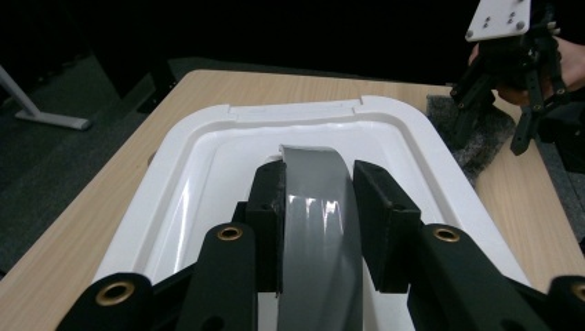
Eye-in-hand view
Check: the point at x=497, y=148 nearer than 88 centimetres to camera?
Yep
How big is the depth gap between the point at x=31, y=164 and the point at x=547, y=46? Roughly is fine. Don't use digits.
One hundred sixteen centimetres
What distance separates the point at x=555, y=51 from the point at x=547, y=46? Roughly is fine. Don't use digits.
One centimetre
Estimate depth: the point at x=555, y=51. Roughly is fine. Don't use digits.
Thirty centimetres
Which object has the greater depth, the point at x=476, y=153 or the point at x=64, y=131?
The point at x=64, y=131
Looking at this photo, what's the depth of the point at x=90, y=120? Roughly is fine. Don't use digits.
One hundred sixty-eight centimetres
